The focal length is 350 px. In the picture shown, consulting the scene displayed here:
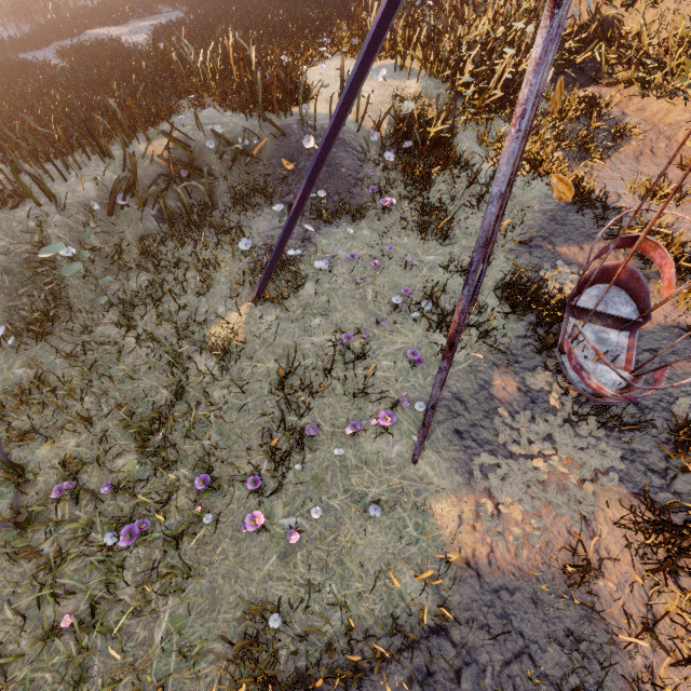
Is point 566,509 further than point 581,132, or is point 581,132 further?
point 581,132

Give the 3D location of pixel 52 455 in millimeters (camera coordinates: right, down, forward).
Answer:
(-3831, 1432, 4516)

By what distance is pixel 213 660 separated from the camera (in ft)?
10.4

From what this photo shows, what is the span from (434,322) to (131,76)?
1233 cm

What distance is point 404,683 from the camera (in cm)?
288

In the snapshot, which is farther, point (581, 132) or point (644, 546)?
point (581, 132)

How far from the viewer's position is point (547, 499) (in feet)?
12.9

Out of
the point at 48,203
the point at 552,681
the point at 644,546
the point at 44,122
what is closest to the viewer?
the point at 552,681

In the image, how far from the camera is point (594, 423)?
449cm

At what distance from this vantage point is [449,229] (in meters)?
6.62

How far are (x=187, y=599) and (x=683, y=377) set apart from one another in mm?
6841

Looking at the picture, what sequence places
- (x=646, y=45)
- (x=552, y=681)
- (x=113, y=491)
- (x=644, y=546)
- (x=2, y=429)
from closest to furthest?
(x=552, y=681), (x=644, y=546), (x=113, y=491), (x=2, y=429), (x=646, y=45)

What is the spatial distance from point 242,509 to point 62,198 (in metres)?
6.91

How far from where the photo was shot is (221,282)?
6434mm

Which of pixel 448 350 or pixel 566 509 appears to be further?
pixel 566 509

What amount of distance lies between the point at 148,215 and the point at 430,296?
6.46m

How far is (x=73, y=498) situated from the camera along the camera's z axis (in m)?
4.12

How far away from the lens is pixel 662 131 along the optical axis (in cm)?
876

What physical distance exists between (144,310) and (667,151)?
12579 millimetres

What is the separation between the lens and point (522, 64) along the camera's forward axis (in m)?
10.2

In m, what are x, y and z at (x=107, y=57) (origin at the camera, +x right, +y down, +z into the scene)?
(-8.51, -10.29, 12.35)

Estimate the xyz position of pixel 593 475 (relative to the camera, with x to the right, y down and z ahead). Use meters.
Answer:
(2.94, 1.54, 4.10)

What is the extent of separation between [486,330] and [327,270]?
9.69 ft
